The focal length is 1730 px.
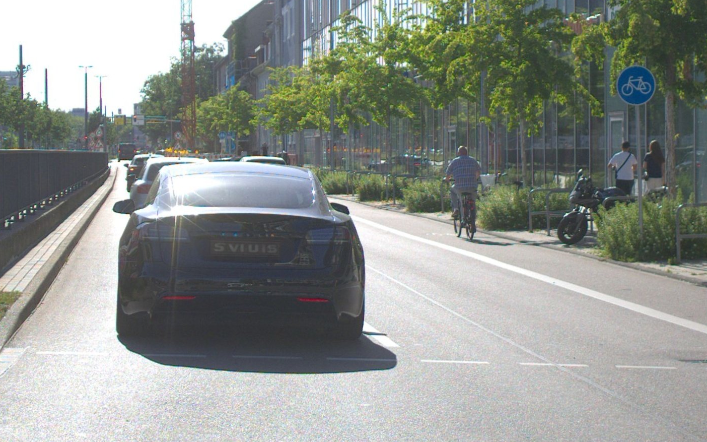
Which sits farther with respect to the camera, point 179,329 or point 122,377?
point 179,329

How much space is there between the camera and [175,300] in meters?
12.4

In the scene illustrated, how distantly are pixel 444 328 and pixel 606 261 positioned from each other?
1157 cm

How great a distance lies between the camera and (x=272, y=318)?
1259 cm

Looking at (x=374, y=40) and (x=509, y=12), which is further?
(x=374, y=40)

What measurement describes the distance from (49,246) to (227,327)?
12.7 metres

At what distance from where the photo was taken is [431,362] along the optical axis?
42.7 ft

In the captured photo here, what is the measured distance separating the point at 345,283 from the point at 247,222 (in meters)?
0.88

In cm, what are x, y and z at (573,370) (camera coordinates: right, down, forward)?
(162, 110, 1283)

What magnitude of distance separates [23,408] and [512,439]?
288 centimetres

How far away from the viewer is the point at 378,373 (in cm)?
1230

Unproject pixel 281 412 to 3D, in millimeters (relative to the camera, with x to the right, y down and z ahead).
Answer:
(-420, 1111, 10117)

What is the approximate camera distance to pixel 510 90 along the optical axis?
38054 millimetres

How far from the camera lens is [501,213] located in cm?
3660

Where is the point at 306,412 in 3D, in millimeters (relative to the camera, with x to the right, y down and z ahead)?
(-278, 1113, 10151)

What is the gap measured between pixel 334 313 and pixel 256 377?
3.74 feet

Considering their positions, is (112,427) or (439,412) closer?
(112,427)

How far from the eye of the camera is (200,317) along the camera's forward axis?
12560mm

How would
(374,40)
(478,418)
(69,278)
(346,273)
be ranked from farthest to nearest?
(374,40), (69,278), (346,273), (478,418)

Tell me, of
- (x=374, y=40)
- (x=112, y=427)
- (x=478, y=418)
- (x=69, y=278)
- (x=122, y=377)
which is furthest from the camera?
(x=374, y=40)

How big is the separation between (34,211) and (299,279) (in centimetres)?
1228

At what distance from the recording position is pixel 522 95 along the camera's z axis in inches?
1468

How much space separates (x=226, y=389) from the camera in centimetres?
1117
